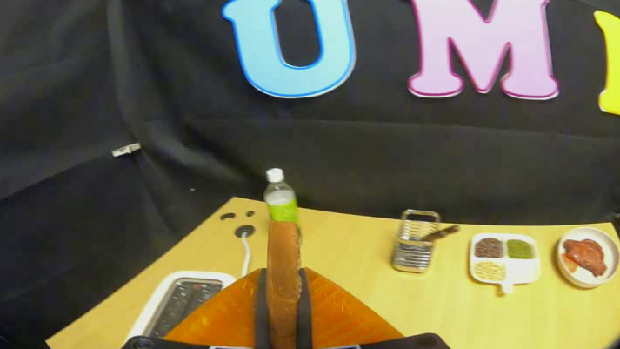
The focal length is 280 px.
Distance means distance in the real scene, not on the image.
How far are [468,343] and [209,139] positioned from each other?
86.6 cm

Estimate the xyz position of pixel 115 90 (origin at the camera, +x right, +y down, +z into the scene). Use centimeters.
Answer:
(-67.1, -32.9, 78.0)

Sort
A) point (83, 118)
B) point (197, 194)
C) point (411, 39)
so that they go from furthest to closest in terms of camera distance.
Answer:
point (197, 194) > point (83, 118) > point (411, 39)

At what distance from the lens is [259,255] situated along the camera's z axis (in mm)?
605

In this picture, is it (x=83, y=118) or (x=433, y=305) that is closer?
(x=433, y=305)

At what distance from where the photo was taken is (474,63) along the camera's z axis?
1.541ft

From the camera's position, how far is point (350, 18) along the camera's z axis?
0.51 meters

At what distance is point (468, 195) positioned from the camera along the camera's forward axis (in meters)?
0.61

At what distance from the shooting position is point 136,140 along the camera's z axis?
86.1cm

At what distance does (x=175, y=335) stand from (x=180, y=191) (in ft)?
3.19

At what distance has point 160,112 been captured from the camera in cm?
83.3

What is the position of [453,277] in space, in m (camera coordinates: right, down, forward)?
(0.280, 0.229, 0.469)

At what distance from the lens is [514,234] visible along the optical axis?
0.50 metres

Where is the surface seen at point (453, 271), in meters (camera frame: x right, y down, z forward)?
(0.286, 0.220, 0.484)

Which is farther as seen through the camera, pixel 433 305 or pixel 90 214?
pixel 90 214

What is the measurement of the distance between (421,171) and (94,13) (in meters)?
1.23

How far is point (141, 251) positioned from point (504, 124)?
118.3cm

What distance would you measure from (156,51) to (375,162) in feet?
2.50

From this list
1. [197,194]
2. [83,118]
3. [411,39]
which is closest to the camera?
[411,39]

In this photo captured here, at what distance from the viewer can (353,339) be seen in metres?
0.08

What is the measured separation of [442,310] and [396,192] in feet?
1.17

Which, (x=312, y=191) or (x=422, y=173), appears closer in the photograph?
(x=422, y=173)

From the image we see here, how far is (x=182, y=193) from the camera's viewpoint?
961 mm
